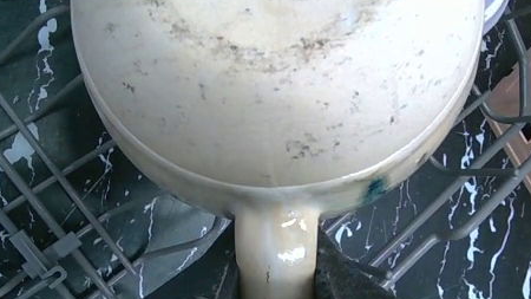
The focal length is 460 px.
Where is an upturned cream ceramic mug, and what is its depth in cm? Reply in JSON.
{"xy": [270, 44], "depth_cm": 9.0}
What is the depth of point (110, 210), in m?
0.23
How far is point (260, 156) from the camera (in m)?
0.09
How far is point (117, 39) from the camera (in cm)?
9.5
